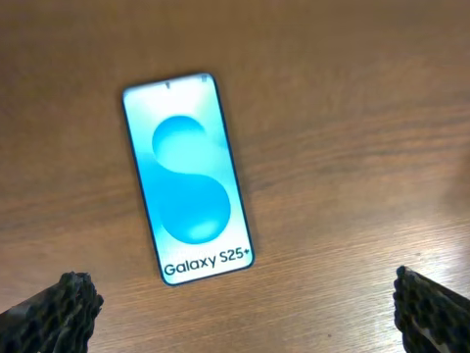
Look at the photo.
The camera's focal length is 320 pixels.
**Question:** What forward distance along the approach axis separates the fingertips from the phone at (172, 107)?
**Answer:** 0.177 m ahead.

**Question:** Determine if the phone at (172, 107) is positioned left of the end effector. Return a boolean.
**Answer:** True

